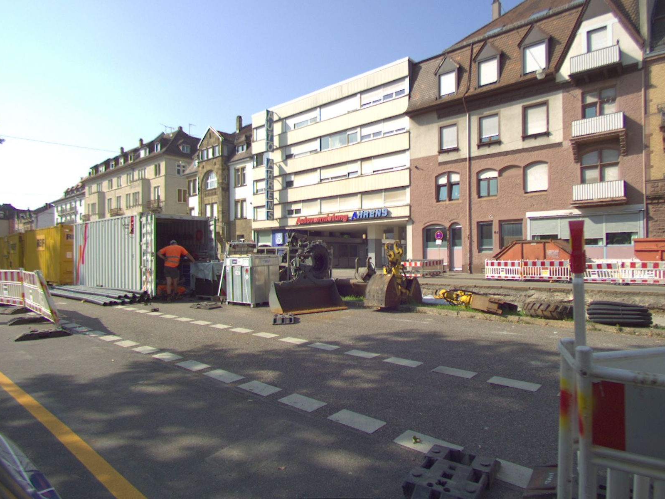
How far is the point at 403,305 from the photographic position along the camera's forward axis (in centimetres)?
935

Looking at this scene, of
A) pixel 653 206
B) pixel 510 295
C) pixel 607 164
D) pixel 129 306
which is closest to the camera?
pixel 129 306

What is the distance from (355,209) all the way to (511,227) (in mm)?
13108

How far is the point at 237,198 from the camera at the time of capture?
1836 inches

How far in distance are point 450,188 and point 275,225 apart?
18987 millimetres

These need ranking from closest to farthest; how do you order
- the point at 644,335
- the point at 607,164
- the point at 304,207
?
the point at 644,335, the point at 607,164, the point at 304,207

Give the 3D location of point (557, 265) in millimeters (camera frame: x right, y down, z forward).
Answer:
(11082, 794, 20187)

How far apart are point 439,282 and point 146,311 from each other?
14.6 m

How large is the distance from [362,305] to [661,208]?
20.3 meters

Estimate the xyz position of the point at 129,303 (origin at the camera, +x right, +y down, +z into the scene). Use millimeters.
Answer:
(-5805, 1493, 11990)

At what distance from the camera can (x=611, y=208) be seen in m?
22.8

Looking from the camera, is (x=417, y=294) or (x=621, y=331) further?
(x=417, y=294)

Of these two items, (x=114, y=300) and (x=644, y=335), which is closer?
(x=644, y=335)

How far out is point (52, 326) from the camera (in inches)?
345

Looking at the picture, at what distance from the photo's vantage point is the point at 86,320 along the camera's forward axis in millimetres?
9404

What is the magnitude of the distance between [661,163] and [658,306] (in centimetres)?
1315

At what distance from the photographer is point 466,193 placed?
28533mm

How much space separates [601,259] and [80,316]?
2281cm

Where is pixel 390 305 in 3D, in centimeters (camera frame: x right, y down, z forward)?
(126, 119, 905)

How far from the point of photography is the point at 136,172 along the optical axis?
212 ft

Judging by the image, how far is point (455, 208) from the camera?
29.0 meters

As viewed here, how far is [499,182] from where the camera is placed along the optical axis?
88.5 feet

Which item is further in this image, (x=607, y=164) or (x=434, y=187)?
(x=434, y=187)
